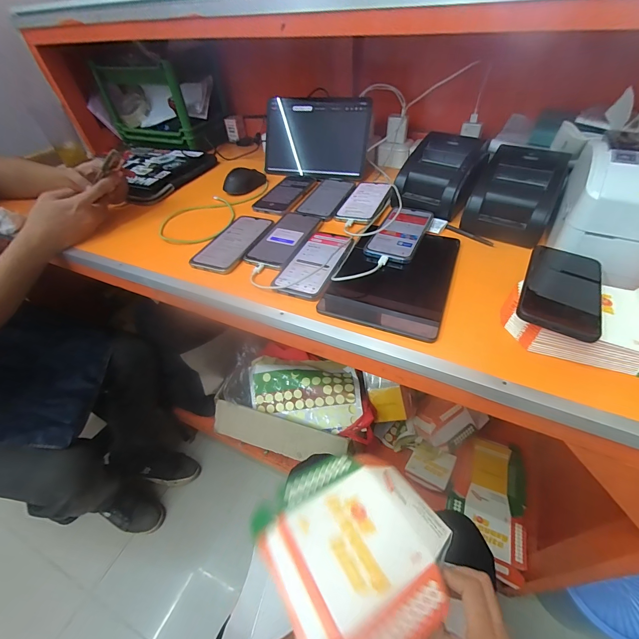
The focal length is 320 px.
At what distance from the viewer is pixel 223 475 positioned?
1095mm

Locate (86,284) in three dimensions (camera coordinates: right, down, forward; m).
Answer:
(-0.688, -0.104, 0.952)

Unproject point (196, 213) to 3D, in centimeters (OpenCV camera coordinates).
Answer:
(-25.8, -22.2, 67.6)

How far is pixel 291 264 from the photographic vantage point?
0.523 metres

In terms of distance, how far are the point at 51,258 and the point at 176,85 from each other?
54.7 centimetres

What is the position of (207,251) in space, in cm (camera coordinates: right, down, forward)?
(-19.6, -11.9, 56.5)

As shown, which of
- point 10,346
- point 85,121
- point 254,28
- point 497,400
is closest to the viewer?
point 497,400

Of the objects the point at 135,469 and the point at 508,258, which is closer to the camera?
the point at 508,258

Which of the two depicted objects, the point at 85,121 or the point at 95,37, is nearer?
the point at 95,37

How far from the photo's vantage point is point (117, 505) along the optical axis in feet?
3.264

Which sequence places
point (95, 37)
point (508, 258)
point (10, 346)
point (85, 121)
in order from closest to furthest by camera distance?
point (508, 258) → point (10, 346) → point (95, 37) → point (85, 121)

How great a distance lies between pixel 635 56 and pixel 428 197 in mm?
486

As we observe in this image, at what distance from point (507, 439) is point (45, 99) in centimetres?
163.1

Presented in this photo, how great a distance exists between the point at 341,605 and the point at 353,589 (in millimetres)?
16

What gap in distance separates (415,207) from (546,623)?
3.603ft

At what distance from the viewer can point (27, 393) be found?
70.9 centimetres

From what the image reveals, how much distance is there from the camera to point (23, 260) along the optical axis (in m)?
0.558

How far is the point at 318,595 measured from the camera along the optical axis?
281mm

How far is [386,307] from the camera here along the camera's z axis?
45.1 centimetres

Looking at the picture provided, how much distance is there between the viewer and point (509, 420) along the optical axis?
0.366 m

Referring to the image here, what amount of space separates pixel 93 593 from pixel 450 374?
1201mm

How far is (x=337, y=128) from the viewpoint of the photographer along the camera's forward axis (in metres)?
0.727

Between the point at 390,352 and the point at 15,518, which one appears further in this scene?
the point at 15,518
